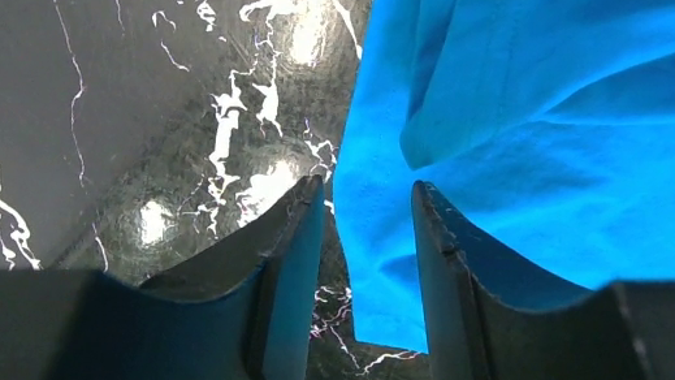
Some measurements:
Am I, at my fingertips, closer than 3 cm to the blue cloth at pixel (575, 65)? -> No.
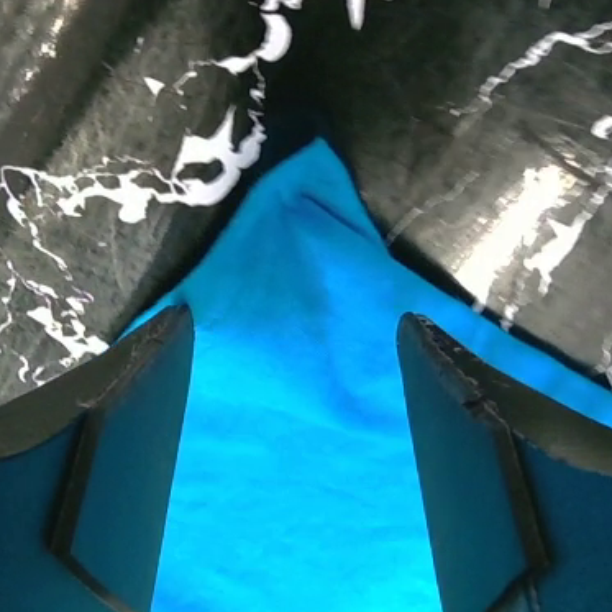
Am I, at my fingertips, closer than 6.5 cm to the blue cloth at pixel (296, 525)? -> No.
